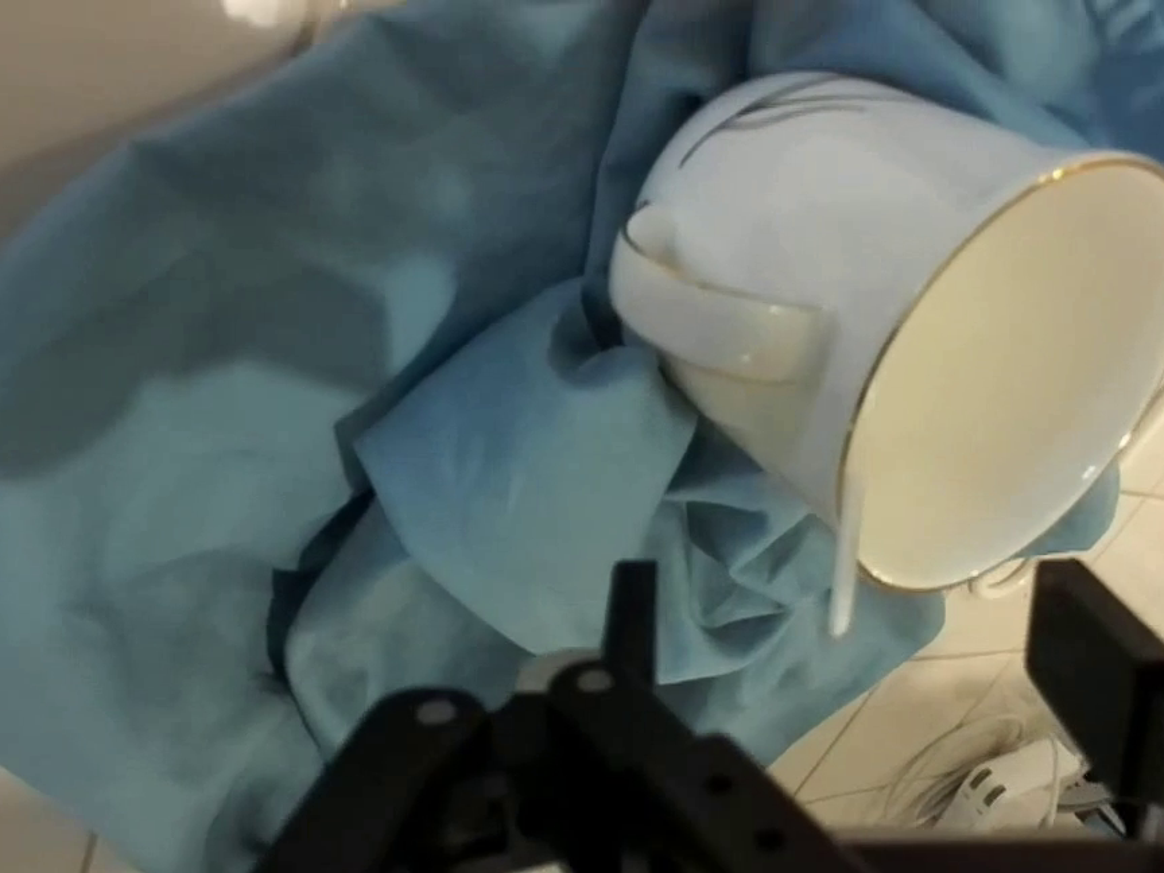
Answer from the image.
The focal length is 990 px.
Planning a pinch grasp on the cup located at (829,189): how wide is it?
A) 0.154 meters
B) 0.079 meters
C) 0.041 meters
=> B
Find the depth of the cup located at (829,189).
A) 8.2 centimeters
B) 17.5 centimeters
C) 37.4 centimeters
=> B
